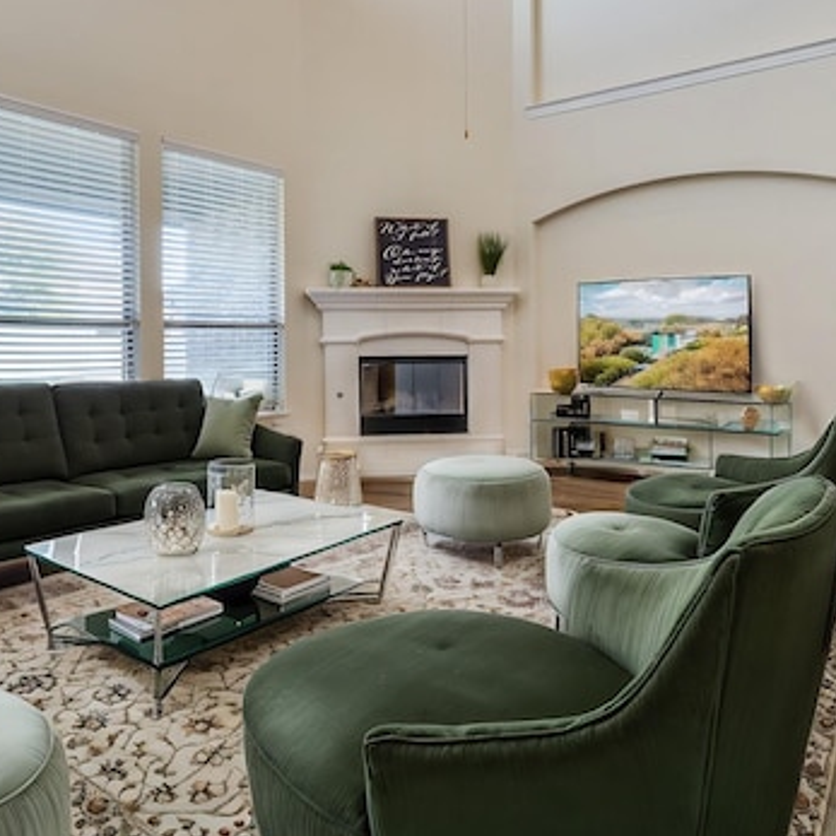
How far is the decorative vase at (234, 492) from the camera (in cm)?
289.3
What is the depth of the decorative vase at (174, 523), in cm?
256.8
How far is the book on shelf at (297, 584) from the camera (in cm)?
287.3
